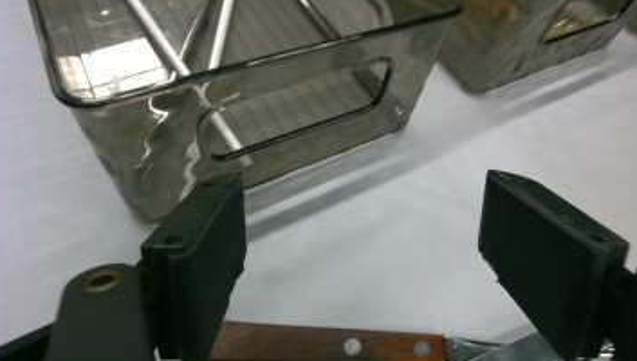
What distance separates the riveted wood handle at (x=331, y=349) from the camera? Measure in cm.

Approx. 14.7 cm

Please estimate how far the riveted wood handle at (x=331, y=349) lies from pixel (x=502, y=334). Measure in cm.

Approx. 7.5 cm

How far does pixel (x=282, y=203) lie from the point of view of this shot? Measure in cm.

Approx. 18.9 cm

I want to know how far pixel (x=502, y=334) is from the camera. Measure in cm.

Approx. 16.3 cm

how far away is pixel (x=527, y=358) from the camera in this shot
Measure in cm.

Approx. 15.4 cm

